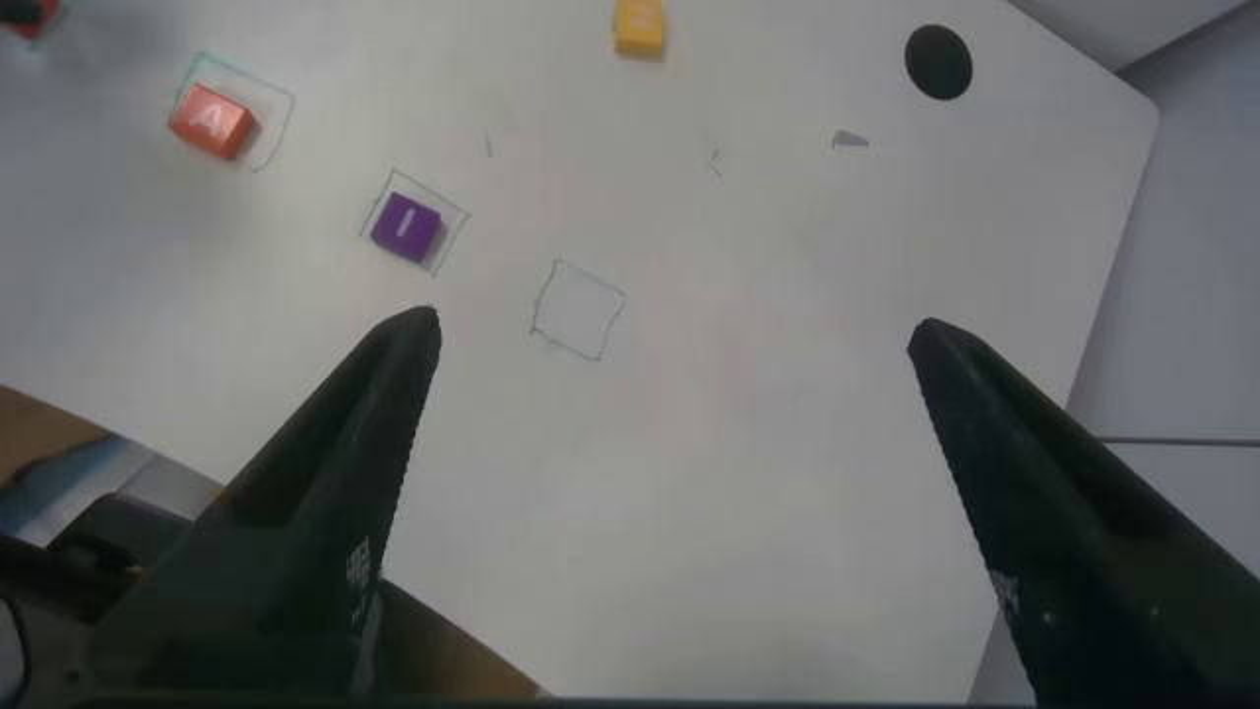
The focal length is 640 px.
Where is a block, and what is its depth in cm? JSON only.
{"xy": [211, 121], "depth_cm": 34.6}
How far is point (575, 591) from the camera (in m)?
0.387
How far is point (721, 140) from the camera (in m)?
0.432
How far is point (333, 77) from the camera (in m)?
0.378
